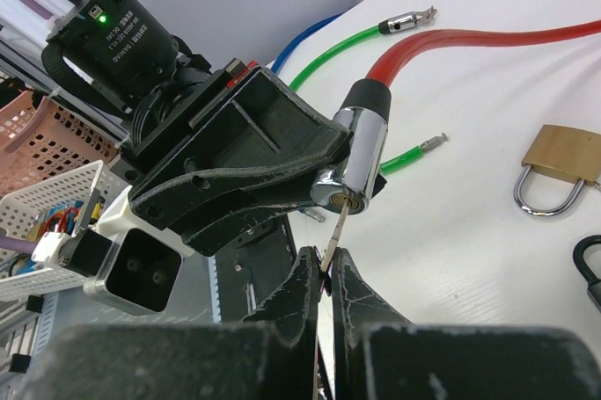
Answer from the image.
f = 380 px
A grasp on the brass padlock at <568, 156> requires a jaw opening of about 6.1cm.
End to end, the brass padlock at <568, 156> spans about 9.8cm.
